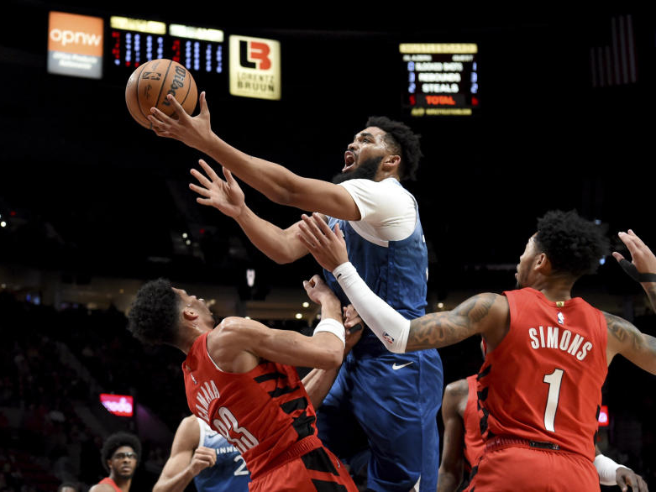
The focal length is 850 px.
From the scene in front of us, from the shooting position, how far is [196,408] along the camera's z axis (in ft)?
13.5

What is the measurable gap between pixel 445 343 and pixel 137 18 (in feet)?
42.7

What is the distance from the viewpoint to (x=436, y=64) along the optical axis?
16237 mm

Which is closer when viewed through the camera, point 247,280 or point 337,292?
point 337,292

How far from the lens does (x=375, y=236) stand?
397 cm

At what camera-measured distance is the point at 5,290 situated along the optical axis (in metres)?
26.0

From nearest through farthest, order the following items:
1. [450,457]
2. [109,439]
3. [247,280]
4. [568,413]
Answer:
[568,413], [450,457], [109,439], [247,280]

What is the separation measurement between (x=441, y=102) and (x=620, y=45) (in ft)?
12.1

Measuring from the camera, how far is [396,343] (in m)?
3.27

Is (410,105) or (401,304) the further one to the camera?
(410,105)

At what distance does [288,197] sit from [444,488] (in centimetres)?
210

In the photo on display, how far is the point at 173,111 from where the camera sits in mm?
3888

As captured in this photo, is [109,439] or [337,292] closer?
[337,292]

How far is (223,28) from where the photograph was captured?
1580cm

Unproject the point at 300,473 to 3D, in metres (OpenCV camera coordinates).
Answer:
(-0.12, 1.00, 3.75)

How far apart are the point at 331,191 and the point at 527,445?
1.32 meters

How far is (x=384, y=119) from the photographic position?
448 centimetres

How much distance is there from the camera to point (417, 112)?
628 inches

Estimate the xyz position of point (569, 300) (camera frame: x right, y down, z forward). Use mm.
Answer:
(960, 216, 3364)

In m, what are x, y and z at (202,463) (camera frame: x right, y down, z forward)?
(-0.75, 1.30, 5.11)

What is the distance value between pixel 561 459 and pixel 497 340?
1.63 ft

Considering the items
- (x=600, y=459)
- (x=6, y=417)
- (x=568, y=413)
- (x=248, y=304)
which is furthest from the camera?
(x=248, y=304)

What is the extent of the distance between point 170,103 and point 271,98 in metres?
13.1
